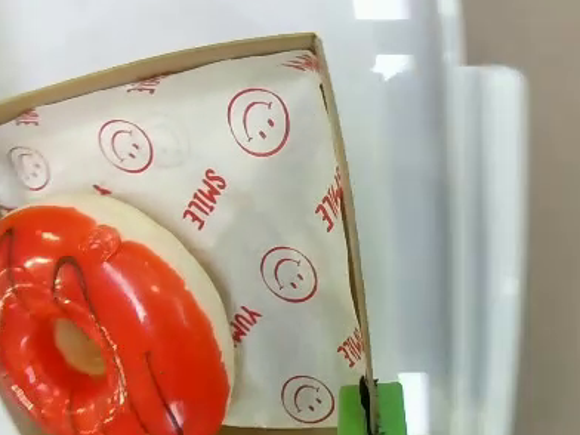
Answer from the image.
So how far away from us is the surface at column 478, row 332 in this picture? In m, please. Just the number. 0.176
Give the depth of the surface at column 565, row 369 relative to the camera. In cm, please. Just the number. 18.2
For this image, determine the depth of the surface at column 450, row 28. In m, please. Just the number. 0.147
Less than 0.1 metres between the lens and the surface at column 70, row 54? No
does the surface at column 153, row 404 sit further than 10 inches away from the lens No
